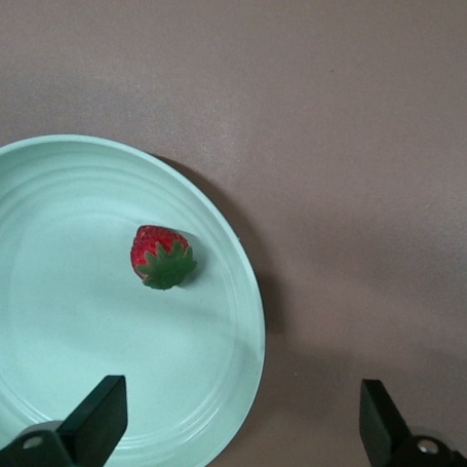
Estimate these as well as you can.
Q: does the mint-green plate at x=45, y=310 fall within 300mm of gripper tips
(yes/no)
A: yes
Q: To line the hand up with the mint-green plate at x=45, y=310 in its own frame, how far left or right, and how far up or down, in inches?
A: left by 4.8in; up by 0.8in
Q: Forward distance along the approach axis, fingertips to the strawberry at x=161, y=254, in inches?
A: 1.3in
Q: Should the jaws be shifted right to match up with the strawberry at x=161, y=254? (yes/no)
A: no
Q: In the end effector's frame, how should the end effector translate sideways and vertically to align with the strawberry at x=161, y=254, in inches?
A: left by 1.6in; up by 2.3in
